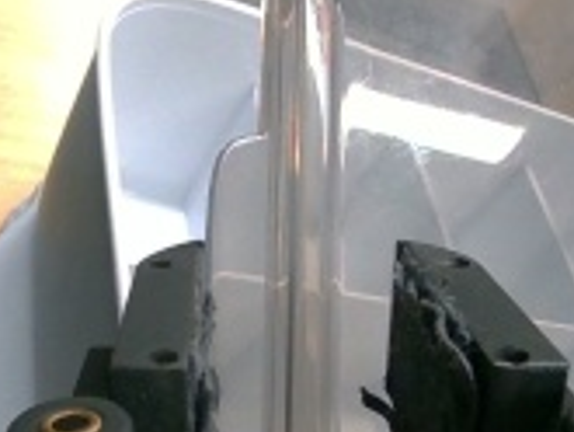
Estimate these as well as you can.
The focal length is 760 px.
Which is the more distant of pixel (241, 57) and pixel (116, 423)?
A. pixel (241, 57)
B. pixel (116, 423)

A

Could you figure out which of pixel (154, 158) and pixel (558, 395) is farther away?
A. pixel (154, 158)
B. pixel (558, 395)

A

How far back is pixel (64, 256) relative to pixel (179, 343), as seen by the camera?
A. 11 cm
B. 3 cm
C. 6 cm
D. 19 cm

A

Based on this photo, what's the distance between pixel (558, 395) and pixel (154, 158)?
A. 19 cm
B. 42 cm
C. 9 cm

A

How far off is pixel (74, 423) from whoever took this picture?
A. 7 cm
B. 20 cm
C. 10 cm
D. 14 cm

A

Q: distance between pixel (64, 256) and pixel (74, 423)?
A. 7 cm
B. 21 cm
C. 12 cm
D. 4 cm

C

